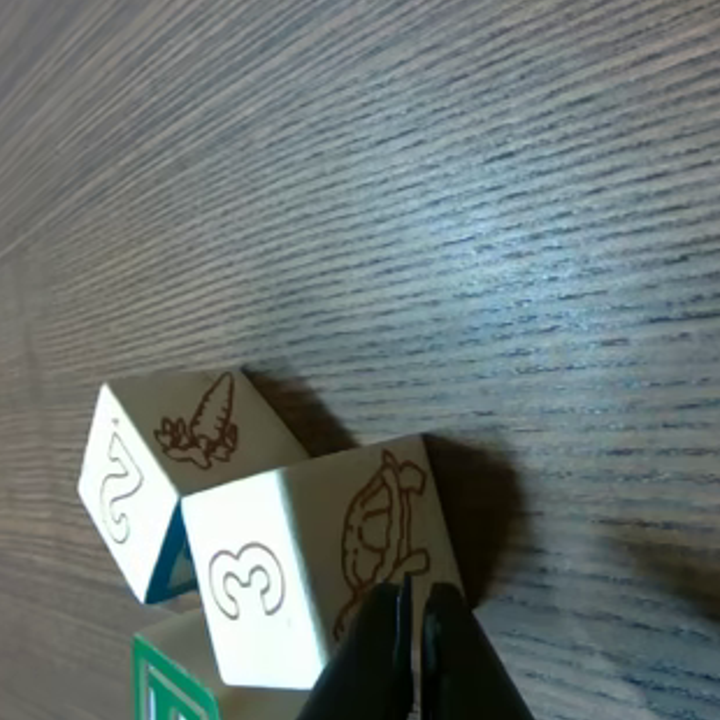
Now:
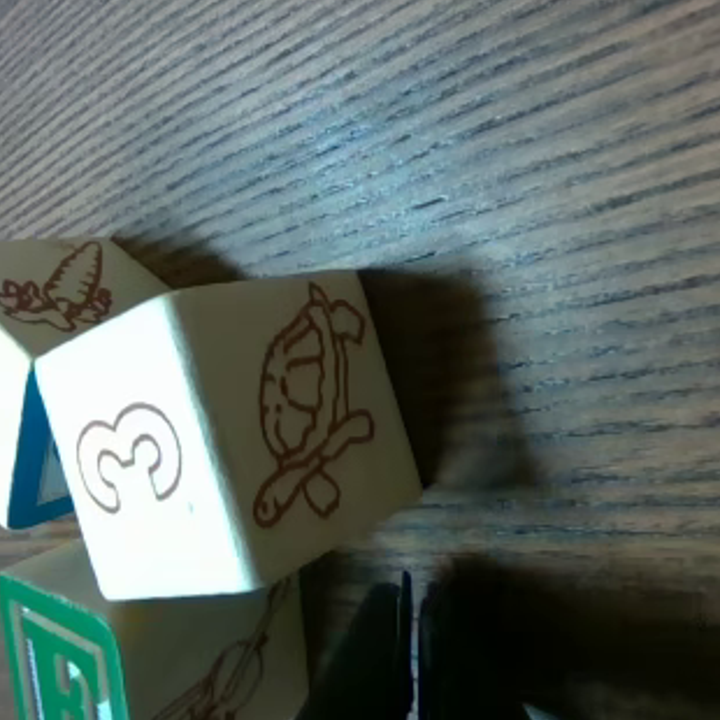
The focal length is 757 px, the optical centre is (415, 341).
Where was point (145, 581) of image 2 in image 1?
[252, 673]
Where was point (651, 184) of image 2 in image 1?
[645, 446]
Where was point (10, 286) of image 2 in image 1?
[166, 424]
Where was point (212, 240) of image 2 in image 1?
[319, 392]
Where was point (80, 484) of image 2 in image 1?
[209, 594]
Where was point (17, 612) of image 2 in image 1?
[145, 667]
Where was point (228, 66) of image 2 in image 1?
[345, 266]
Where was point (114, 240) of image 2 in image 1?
[243, 370]
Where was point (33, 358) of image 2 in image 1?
[180, 496]
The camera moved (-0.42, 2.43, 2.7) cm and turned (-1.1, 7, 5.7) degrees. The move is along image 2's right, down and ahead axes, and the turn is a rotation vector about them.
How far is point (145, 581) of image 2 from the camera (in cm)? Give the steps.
Match in image 1: (252, 673)
Lens distortion: small
Without the rotation = (252, 673) rotated by (1.1, -7, -5.7) degrees = (189, 686)
Shift in y = 686 − 581 = 105 px
Pixels from centre = 686 − 341 = 345 px
Depth = (focal length × move down − pixels from centre × move ahead) / shift = (757 × 2.43 − 345 × 2.7) / 105 = (1839.51 − 931.5) / 105 = 908.01 / 105 = 8.6 cm
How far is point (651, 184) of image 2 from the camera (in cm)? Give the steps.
Match in image 1: (645, 446)
Lens distortion: small
Without the rotation = (645, 446) rotated by (1.1, -7, -5.7) degrees = (555, 410)
Shift in y = 410 − 184 = 226 px
Pixels from centre = 410 − 341 = 69 px
Depth = (focal length × move down − pixels from centre × move ahead) / shift = (757 × 2.43 − 69 × 2.7) / 226 = (1839.51 − 186.3) / 226 = 1653.21 / 226 = 7.3 cm
